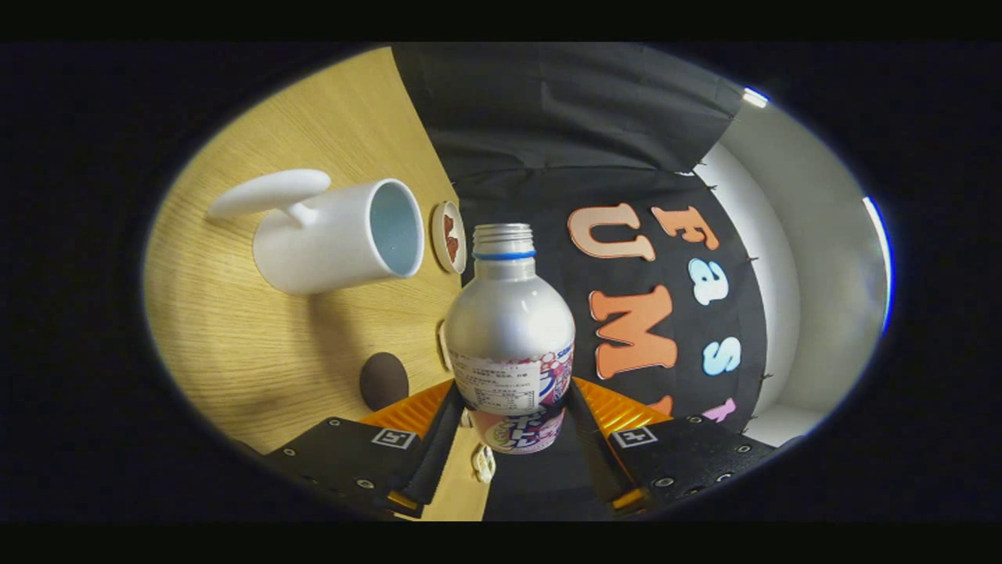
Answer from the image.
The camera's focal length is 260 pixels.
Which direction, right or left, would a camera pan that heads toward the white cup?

left

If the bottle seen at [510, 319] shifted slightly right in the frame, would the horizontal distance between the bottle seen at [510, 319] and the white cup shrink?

no

